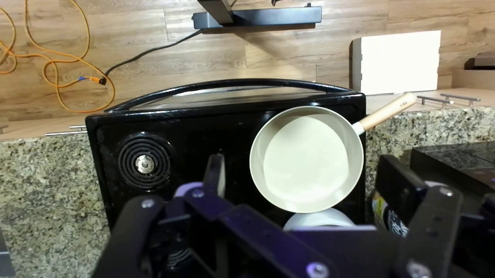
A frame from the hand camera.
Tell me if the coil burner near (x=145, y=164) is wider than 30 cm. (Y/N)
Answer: N
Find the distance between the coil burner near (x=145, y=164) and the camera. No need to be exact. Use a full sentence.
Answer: The coil burner near (x=145, y=164) lies at roughly 79 cm from the camera.
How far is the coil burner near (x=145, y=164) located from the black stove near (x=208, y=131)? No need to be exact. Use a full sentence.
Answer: The coil burner near (x=145, y=164) and the black stove near (x=208, y=131) are 20 cm apart.
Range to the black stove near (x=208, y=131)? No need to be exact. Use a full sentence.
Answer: The black stove near (x=208, y=131) lies at roughly 77 cm from the camera.
